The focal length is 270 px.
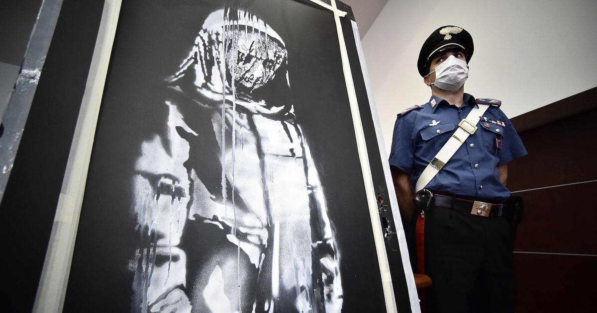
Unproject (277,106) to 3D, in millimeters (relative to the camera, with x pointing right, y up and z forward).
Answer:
(-52, 123, 653)

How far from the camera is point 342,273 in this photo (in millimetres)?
562

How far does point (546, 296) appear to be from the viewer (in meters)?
1.27

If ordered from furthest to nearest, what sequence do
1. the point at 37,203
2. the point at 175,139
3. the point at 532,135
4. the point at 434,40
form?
the point at 532,135 → the point at 434,40 → the point at 175,139 → the point at 37,203

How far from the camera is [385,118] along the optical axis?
2.37 metres

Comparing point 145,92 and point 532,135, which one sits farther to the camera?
point 532,135

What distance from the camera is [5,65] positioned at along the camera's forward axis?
1.84 m

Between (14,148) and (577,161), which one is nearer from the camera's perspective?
(14,148)

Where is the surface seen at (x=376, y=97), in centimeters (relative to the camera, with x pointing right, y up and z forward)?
(75, 58, 257)

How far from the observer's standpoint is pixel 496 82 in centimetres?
153

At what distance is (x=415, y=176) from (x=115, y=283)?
937 mm

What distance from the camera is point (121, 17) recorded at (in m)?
0.56

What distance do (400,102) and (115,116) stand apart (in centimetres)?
209

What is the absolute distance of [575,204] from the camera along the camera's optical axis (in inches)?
48.8

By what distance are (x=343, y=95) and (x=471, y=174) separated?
1.77 ft

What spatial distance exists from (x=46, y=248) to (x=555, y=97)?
1879 millimetres

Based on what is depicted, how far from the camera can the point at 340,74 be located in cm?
79

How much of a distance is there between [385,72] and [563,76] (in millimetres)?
1308

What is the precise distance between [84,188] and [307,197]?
408mm

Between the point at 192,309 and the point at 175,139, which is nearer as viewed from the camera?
the point at 192,309

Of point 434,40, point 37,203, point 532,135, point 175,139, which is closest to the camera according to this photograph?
point 37,203

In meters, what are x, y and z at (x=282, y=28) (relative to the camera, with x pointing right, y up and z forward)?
(-0.05, 0.37, 0.75)

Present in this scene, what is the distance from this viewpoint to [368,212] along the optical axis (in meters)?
0.65
